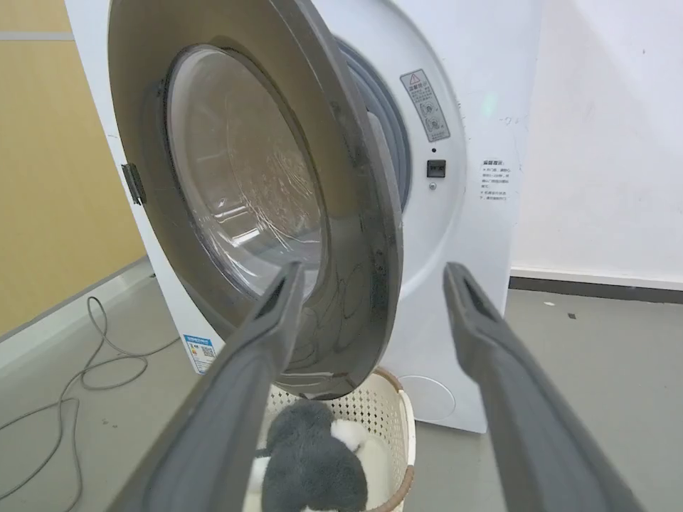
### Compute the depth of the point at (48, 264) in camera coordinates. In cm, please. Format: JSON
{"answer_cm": 100.7}

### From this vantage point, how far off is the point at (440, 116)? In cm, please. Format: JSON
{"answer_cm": 39.3}

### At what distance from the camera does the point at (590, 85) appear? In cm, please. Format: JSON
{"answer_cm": 70.8}

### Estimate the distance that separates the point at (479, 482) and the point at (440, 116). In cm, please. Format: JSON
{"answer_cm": 56.2}

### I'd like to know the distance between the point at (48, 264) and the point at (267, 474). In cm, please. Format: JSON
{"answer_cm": 92.3}

